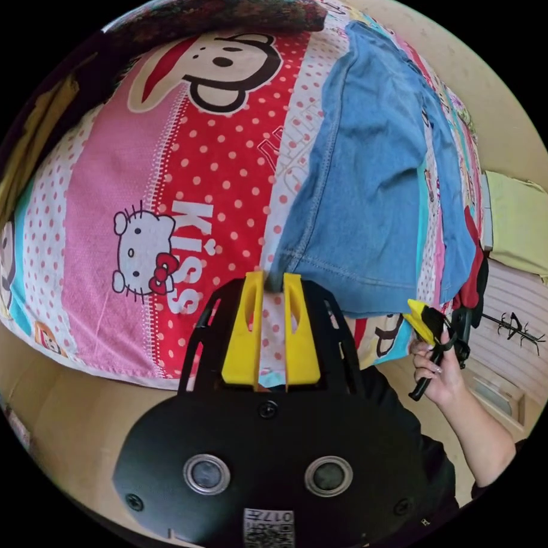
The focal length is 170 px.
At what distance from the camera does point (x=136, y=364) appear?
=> 14.5 cm
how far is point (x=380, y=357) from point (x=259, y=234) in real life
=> 29.2 cm
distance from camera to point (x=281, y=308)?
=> 17.8 cm
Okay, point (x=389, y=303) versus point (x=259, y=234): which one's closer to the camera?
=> point (x=259, y=234)
